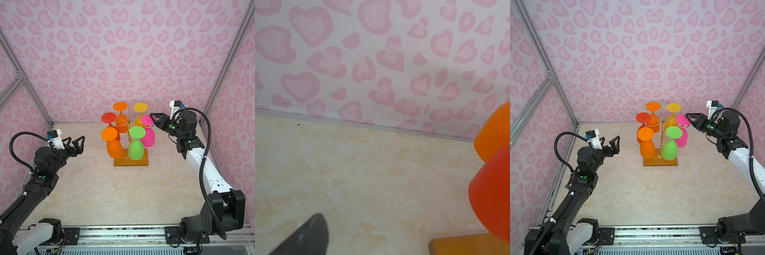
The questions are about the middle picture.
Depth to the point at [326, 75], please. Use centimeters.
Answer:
Close to 50.1cm.
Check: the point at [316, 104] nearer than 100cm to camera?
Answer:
Yes
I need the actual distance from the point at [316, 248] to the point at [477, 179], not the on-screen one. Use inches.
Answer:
Around 7.8in, point to point.
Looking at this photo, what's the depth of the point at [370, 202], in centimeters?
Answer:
The depth is 42.3cm.
